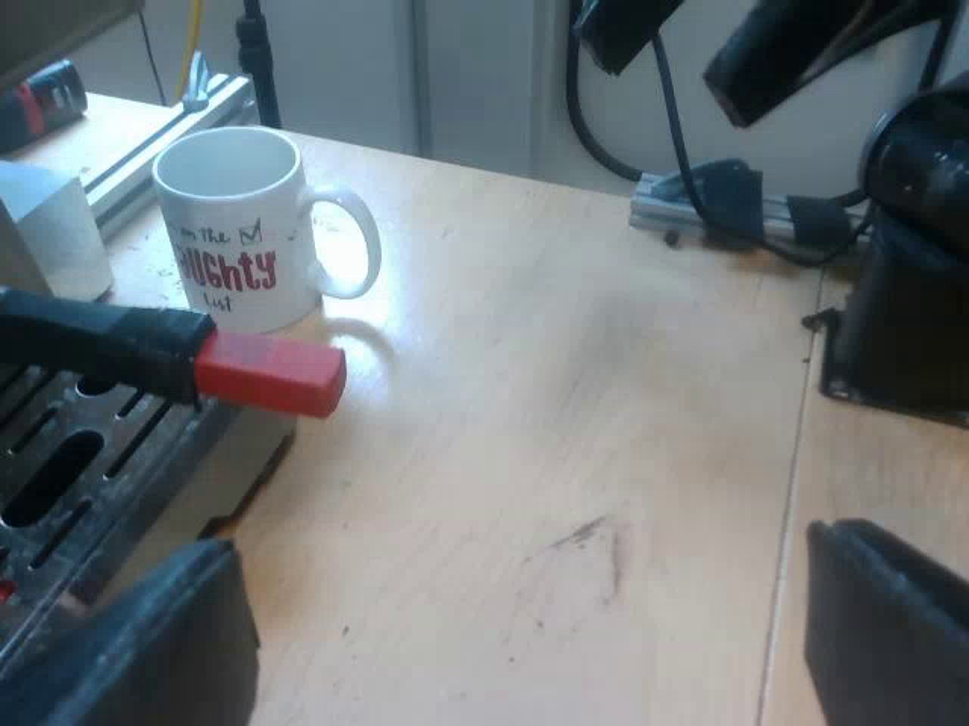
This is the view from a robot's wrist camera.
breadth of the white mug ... 4.2 inches
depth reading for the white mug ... 19.0 inches
